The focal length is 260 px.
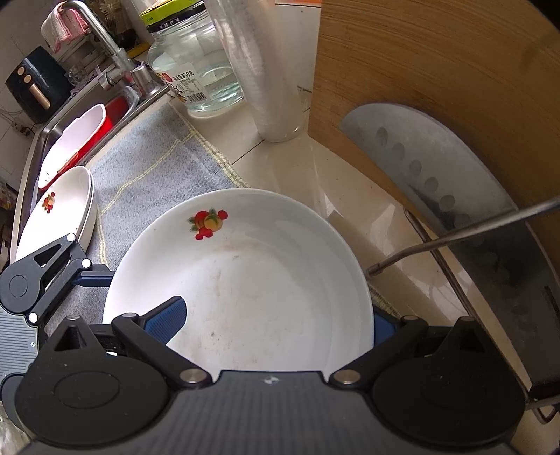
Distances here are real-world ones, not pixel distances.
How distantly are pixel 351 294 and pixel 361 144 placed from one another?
2.90 inches

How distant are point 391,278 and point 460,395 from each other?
0.12 m

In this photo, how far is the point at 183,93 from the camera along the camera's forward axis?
0.25 metres

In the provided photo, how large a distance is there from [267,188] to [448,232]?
146 mm

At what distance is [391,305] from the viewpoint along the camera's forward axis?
0.15 metres

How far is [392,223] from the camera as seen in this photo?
0.17 metres

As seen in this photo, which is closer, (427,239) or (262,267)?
(427,239)

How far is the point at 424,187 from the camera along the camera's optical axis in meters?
0.10

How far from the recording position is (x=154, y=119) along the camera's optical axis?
309mm

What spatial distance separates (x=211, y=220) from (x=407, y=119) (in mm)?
130

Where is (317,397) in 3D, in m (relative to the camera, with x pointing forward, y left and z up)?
(0.049, -0.010, -0.034)

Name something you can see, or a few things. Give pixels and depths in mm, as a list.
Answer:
- plate [251,280]: 173 mm
- cleaver [437,181]: 86 mm
- red basin [87,140]: 346 mm
- wooden board [437,87]: 69 mm

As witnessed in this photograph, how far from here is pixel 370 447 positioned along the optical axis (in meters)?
0.03

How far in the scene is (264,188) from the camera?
0.693 feet

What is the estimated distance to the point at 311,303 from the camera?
0.15 meters

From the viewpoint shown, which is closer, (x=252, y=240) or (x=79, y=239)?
(x=252, y=240)

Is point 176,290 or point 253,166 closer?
point 176,290

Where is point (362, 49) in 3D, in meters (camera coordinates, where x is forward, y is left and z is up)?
(0.086, -0.040, 0.083)
